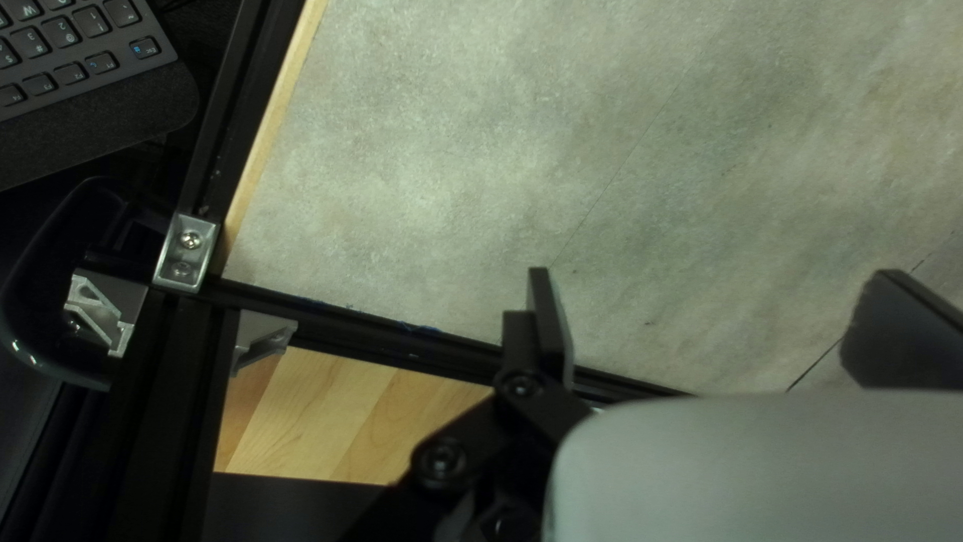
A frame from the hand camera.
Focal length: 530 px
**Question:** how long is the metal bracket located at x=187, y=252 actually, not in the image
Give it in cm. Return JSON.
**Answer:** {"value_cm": 3.4}

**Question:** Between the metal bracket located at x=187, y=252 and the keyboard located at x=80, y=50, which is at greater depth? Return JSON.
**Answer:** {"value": "keyboard"}

